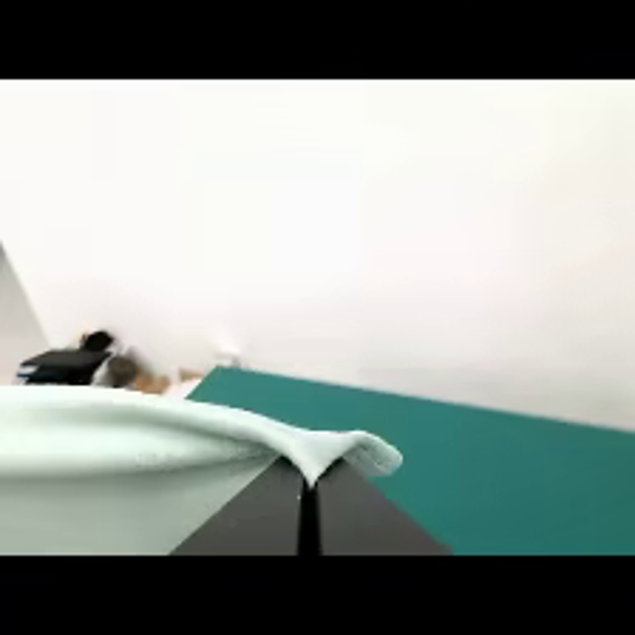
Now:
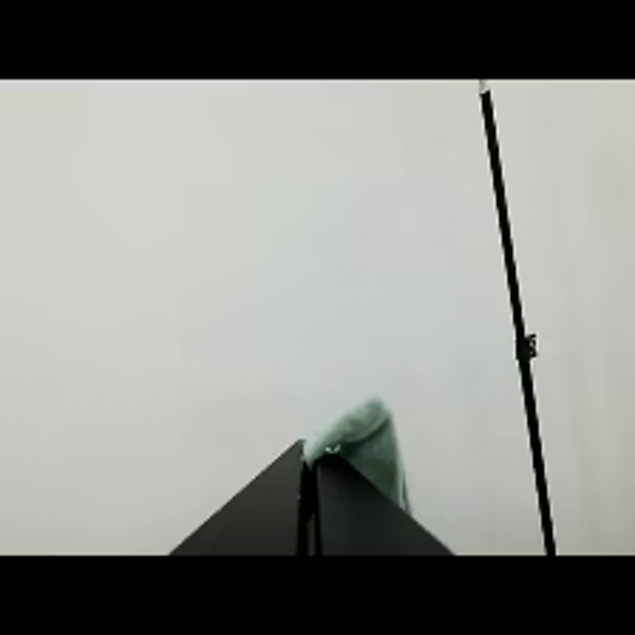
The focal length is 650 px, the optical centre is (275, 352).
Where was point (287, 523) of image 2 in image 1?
on the gripper
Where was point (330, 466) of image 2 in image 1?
on the gripper
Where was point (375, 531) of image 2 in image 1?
on the gripper
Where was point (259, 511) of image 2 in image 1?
on the gripper
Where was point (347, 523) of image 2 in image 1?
on the gripper
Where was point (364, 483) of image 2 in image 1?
on the gripper
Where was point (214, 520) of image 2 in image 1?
on the gripper
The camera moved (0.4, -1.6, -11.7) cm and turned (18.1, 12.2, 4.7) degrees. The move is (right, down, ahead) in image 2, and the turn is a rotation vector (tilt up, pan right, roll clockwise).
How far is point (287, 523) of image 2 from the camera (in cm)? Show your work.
Match in image 1: it moves with the camera, so can't triangulate
Depth by eye ≈ 12.3 cm
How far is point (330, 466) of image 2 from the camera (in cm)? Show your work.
Match in image 1: it moves with the camera, so can't triangulate
Depth by eye ≈ 14.5 cm
